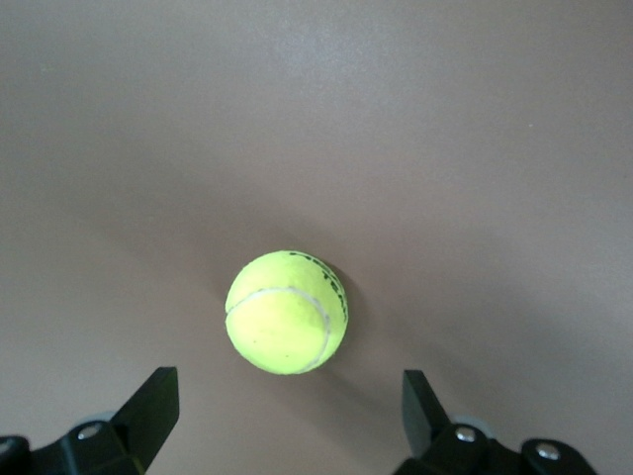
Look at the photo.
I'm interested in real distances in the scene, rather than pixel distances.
Distance of the point at (248, 50) relative to the point at (103, 219)?
=> 14.1 cm.
From where this photo was taken, how far away is the ball? Not visible? Then just say 'unknown'.
=> 17.6 cm.
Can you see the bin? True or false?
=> False.
